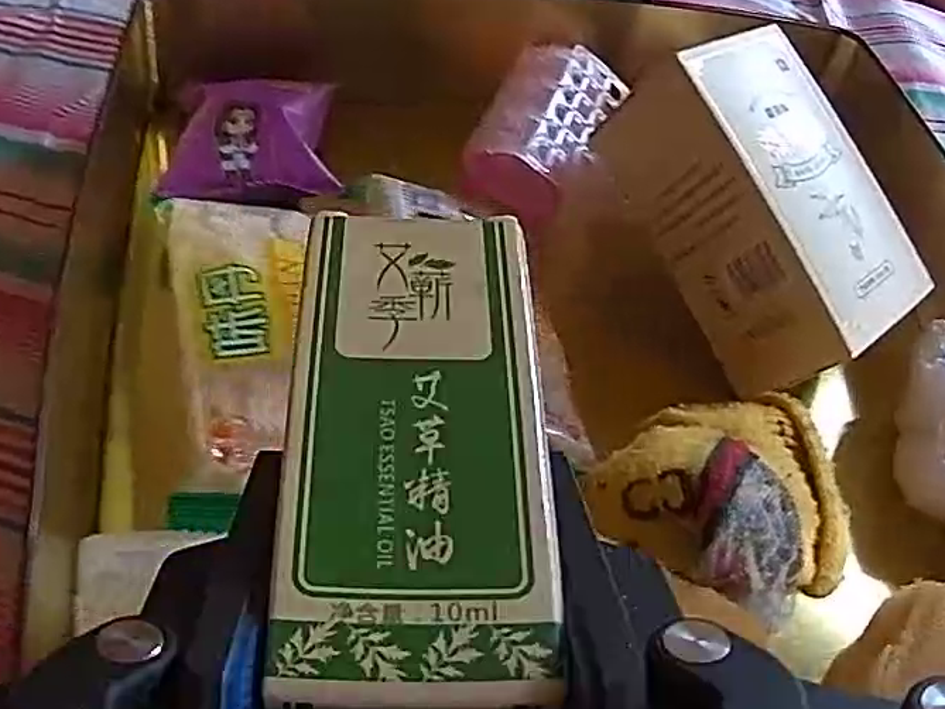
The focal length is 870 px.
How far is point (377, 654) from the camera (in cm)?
8.0
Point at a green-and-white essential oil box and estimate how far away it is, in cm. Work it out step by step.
Pixel: (415, 461)
Edges: (281, 480), (552, 495)
Size in the image = √((552 - 281)² + (495 - 480)²) = 271 px
Physical size ≈ 3.0 cm
Distance = focal length × physical size / size in the image = 870 × 3.0 / 271 = 9.6 cm
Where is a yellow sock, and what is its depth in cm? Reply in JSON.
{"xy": [657, 455], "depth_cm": 17.0}
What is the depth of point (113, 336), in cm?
22.7
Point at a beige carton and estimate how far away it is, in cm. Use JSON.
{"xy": [769, 206], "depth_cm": 21.4}
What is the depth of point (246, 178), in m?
0.255
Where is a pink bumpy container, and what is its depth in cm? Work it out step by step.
Pixel: (550, 136)
Edges: (492, 103), (581, 158)
Size in the image = √((581 - 492)² + (158 - 103)²) = 105 px
Physical size ≈ 3.4 cm
Distance = focal length × physical size / size in the image = 870 × 3.4 / 105 = 28.2 cm
